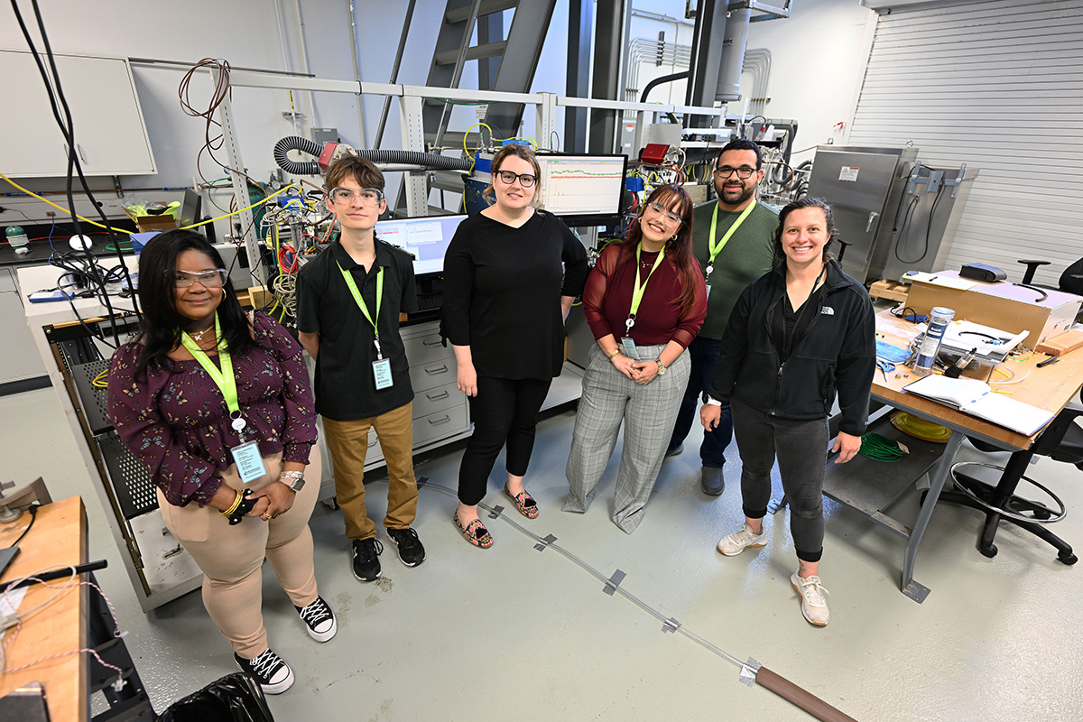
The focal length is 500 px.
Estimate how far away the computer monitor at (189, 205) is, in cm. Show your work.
Edges: (189, 187), (187, 226)
Real size ≈ 21.1 cm
Size in pixels = √((189 - 187)² + (226 - 187)²) = 39 px
Depth = focal length × real size / size in pixels = 500 × 21.1 / 39 = 270.5 cm
